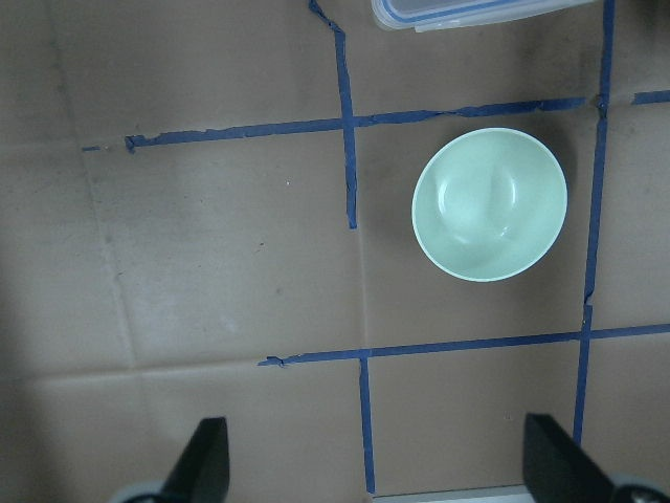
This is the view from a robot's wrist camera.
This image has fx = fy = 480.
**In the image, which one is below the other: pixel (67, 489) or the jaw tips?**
Pixel (67, 489).

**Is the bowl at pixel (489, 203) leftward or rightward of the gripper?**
Right.

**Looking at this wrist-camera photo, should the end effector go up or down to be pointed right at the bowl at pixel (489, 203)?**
Up.

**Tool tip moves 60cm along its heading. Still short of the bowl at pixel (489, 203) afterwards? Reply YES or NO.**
NO.

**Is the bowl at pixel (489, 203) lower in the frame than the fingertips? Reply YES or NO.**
NO.

